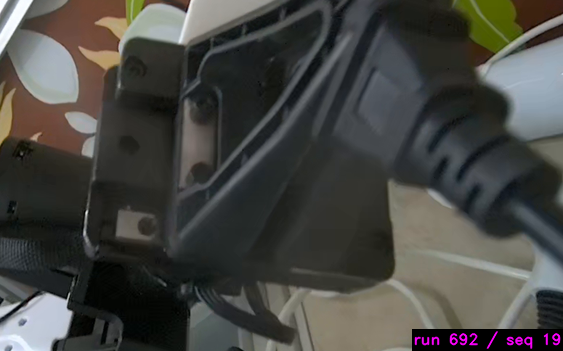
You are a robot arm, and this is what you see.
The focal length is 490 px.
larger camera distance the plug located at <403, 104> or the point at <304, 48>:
The point at <304, 48>.
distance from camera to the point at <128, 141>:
16 cm.
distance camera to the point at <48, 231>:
20 cm.
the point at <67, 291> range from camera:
24 cm.
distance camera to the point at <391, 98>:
9 cm.
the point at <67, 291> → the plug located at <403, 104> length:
21 cm.
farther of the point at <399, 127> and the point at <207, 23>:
The point at <207, 23>.
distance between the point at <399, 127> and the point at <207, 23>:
12 cm.
